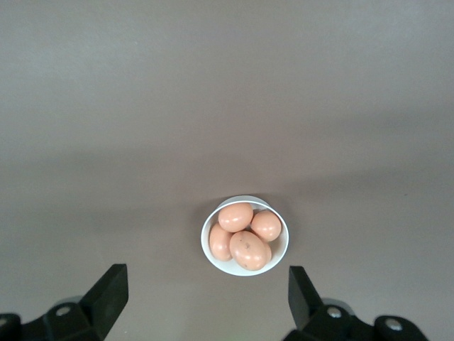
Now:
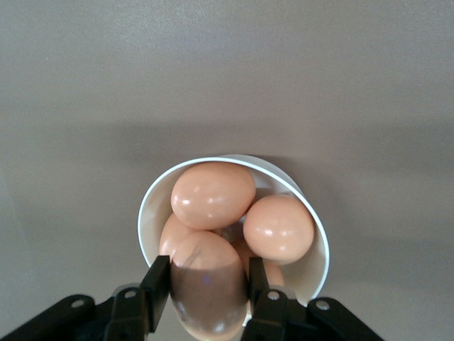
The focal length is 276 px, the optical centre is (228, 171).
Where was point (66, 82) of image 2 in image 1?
[141, 170]
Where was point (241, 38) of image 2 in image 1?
[237, 144]
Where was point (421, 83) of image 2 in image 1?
[313, 157]
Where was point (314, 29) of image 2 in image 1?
[269, 140]
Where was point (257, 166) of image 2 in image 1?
[254, 201]
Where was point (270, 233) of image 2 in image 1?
[265, 229]
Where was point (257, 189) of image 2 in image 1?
[253, 210]
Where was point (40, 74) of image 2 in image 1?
[125, 166]
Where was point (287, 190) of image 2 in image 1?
[266, 208]
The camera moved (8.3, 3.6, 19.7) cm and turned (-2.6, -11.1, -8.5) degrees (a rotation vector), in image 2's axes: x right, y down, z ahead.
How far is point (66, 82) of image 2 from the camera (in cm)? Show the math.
In image 1: (141, 170)
Lens distortion: small
With the camera's turn undone = (141, 170) rotated by (2.6, 11.1, 8.5) degrees = (199, 149)
Parallax in x = 199 − 66 = 133 px
Pixels from centre = 199 − 228 = -29 px
Depth = (focal length × move right − pixels from centre × move ahead) / parallax = (276 × 8.3 − (-29) × 19.7) / 133 = (2290.8 − (-571.3)) / 133 = 2862.1 / 133 = 21.5 cm
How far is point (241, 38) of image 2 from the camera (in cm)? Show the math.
In image 1: (237, 144)
Lens distortion: small
With the camera's turn undone = (237, 144) rotated by (2.6, 11.1, 8.5) degrees = (297, 136)
Parallax in y = 136 − 38 = 98 px
Pixels from centre = 136 − 171 = -35 px
Depth = (focal length × move down − pixels from centre × move ahead) / parallax = (276 × 3.6 − (-35) × 19.7) / 98 = (993.6 − (-689.5)) / 98 = 1683.1 / 98 = 17.2 cm
